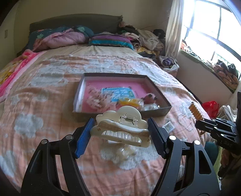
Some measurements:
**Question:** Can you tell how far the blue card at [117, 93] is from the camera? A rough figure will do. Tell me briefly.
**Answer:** Somewhere near 0.35 meters.

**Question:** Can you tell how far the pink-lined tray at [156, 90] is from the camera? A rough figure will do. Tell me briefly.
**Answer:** Somewhere near 0.37 meters.

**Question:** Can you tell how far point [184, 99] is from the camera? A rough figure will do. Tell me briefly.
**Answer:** Somewhere near 0.41 meters.

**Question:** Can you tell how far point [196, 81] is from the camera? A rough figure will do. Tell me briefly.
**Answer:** Somewhere near 1.27 meters.

